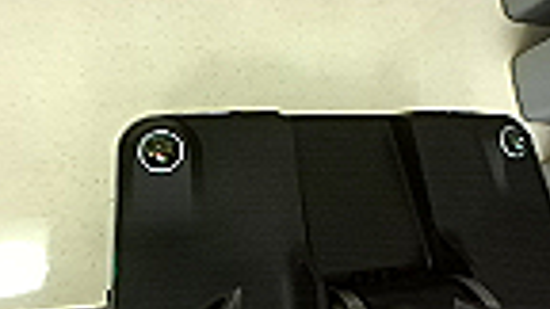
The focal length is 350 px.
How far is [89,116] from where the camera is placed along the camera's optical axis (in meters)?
0.707

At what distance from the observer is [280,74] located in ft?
2.658

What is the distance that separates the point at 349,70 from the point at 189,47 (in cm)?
38.1

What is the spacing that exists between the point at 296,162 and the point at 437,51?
0.685m

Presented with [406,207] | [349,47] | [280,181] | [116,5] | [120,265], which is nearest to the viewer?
[120,265]

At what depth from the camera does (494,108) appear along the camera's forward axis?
3.060ft

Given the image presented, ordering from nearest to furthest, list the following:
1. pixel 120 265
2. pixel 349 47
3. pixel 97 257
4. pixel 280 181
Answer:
1. pixel 120 265
2. pixel 280 181
3. pixel 97 257
4. pixel 349 47

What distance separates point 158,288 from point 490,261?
447 millimetres

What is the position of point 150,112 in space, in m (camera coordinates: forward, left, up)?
(0.729, 0.254, 0.086)

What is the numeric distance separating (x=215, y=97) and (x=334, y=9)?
0.388 meters

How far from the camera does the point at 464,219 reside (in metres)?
0.490

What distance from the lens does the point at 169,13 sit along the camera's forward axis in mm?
782

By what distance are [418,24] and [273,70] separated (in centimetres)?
44.0

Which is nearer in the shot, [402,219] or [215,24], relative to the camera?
[402,219]

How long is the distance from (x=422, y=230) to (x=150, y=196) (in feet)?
1.227

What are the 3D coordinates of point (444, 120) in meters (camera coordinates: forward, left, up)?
(0.538, -0.268, 0.054)

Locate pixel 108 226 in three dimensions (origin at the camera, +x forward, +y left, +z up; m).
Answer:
(0.674, 0.315, -0.139)

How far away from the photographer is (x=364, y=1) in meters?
0.906

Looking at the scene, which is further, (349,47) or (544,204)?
(349,47)

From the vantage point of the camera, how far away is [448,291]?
35.2 cm

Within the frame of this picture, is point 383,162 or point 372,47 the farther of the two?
point 372,47

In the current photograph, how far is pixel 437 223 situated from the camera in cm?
47.7

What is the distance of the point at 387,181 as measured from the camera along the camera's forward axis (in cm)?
52.4
